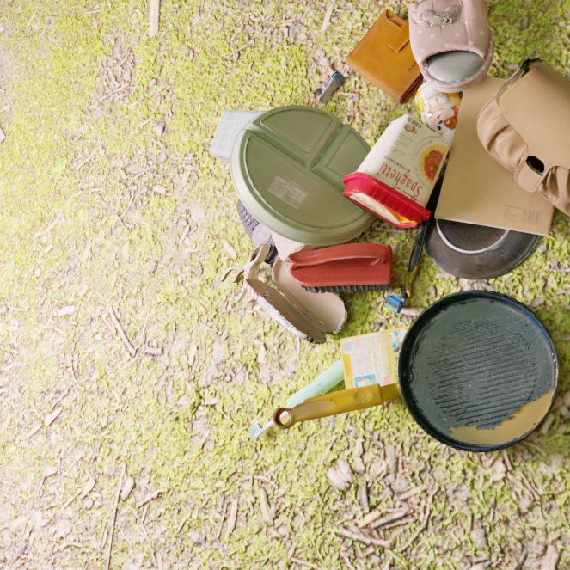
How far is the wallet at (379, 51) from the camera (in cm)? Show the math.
Edge pixels: (362, 37), (422, 82)
True span parallel to the image plane ≈ 11.4 cm
Span in the image = √((422 - 362)² + (82 - 37)²) = 75 px
Focal length ≈ 790 px
Depth = focal length · true span / span in the image = 790 · 11.4 / 75 = 120.1 cm
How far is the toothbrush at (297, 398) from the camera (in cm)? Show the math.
Edge pixels: (251, 438), (343, 368)
True span parallel to the image plane ≈ 16.5 cm
Span in the image = √((343 - 251)² + (438 - 368)²) = 116 px
Depth = focal length · true span / span in the image = 790 · 16.5 / 116 = 112.4 cm
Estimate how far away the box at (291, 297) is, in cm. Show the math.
Edge pixels: (245, 264), (341, 330)
True span parallel to the image plane ≈ 16.9 cm
Span in the image = √((341 - 245)² + (330 - 264)²) = 116 px
Depth = focal length · true span / span in the image = 790 · 16.9 / 116 = 115.1 cm
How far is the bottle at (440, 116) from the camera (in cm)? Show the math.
Edge pixels: (460, 92), (445, 141)
True span parallel to the image plane ≈ 7.1 cm
Span in the image = √((460 - 445)² + (141 - 92)²) = 51 px
Depth = focal length · true span / span in the image = 790 · 7.1 / 51 = 110.0 cm
